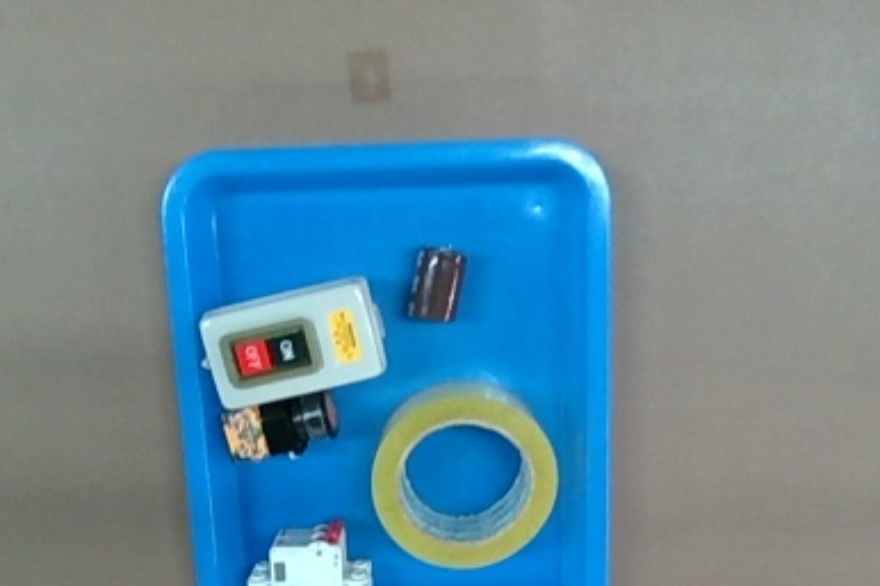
**A snug case is made for the blue tray at (256, 220) and another for the tape. Which case should the gripper reach for to store the tape, the bigger box or the smaller box?
(1) the bigger box
(2) the smaller box**
2

**Is it a mistake to try to cover the tape with a cloth cut exactly to the outline of the blue tray at (256, 220)?
(1) yes
(2) no**
2

